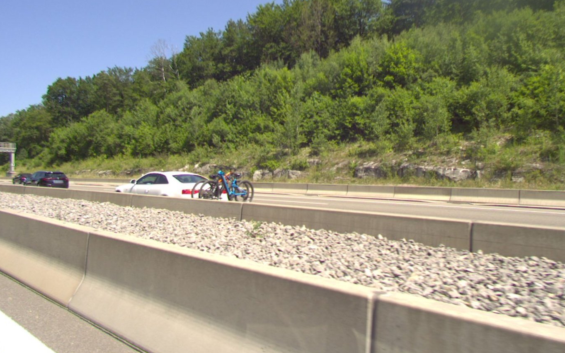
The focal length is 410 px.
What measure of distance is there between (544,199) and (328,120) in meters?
24.5

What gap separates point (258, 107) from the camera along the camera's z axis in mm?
50293

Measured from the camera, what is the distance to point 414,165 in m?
30.8

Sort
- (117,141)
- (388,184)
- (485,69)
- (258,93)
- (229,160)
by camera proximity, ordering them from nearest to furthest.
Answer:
(388,184) < (485,69) < (229,160) < (258,93) < (117,141)

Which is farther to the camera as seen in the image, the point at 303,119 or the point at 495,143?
the point at 303,119

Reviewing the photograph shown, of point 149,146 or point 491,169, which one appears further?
point 149,146

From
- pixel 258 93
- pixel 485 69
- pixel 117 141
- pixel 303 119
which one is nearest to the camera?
pixel 485 69

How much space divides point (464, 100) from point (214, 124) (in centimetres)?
3173

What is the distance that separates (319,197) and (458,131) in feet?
88.7

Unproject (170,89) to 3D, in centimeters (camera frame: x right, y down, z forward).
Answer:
(-2151, -1641, 7953)

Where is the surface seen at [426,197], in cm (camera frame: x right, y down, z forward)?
(854, 118, 2438)

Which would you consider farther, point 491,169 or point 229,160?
point 229,160

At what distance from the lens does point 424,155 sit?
3151 centimetres

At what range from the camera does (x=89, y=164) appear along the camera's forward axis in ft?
238

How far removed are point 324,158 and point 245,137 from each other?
15.3m

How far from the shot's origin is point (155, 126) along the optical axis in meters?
65.1

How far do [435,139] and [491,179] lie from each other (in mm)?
5292

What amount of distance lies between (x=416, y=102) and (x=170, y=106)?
135 ft

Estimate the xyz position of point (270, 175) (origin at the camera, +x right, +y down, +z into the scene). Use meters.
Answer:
(-1.21, -0.13, 40.33)

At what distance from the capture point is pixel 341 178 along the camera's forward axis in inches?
1353

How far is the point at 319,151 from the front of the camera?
40276 millimetres

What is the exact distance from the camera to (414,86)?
38247 millimetres

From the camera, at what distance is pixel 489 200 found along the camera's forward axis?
22.0 metres
